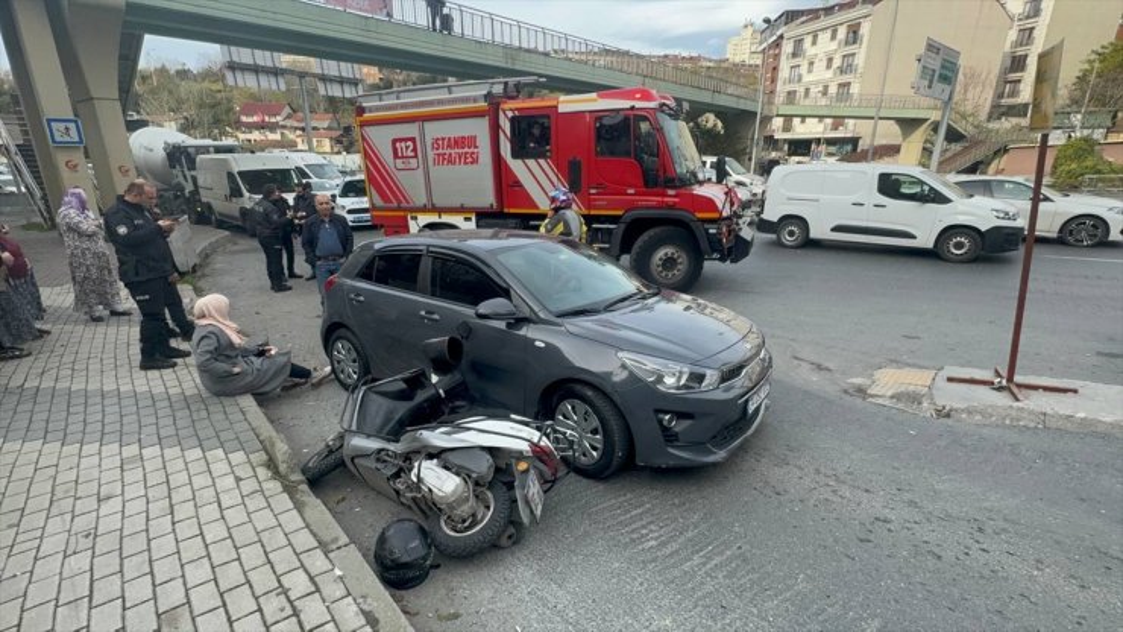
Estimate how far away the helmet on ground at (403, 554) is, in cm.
269.5
